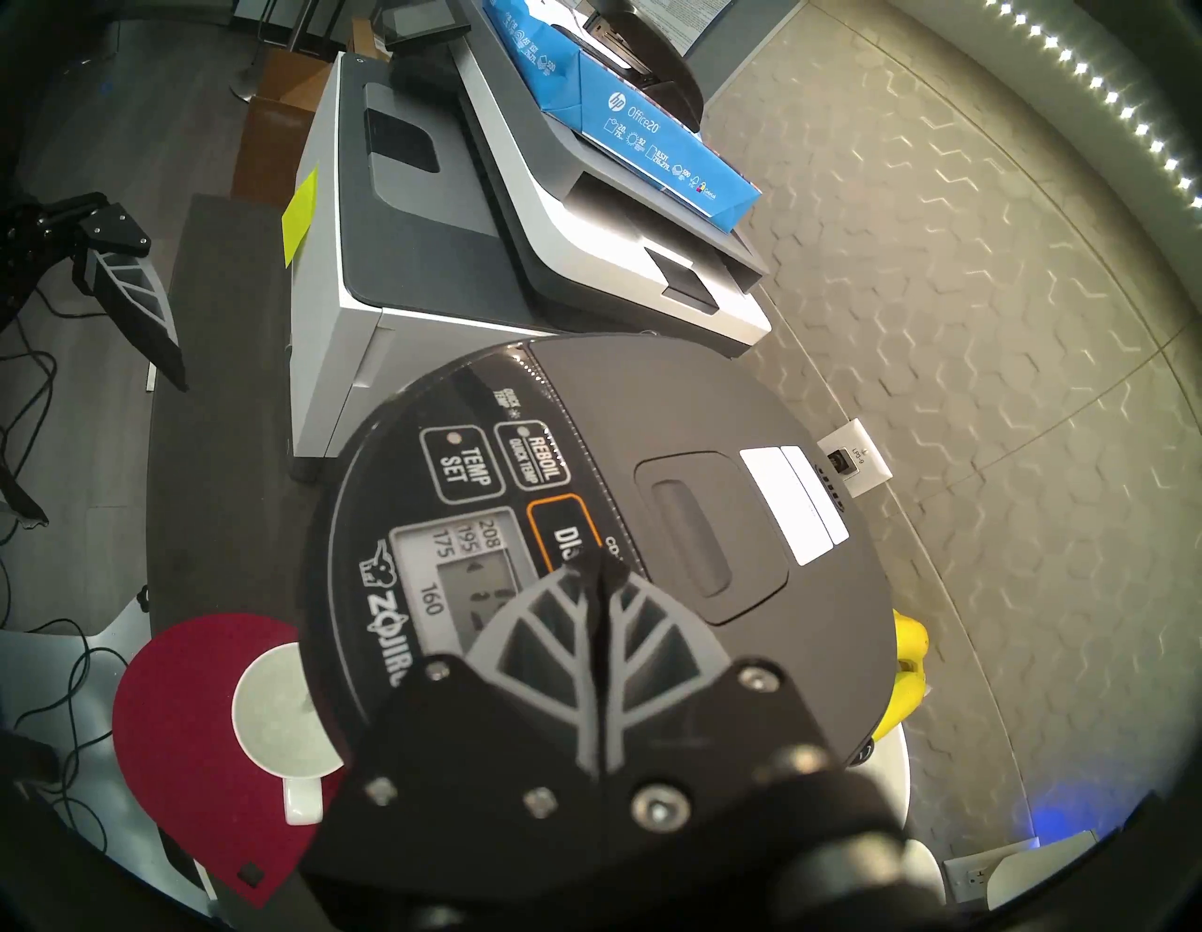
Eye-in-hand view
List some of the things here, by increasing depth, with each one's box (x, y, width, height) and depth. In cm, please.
- white mug: [231, 642, 111, 183]; 23.5 cm
- blue HP paper package: [483, 0, 277, 233]; 27.0 cm
- white and gray printer: [290, 0, 480, 474]; 34.8 cm
- yellow sticky note: [281, 165, 37, 102]; 38.6 cm
- white wall outlet: [818, 419, 74, 78]; 49.1 cm
- cardboard box: [231, 49, 100, 162]; 123.6 cm
- cardboard box: [348, 17, 43, 44]; 152.6 cm

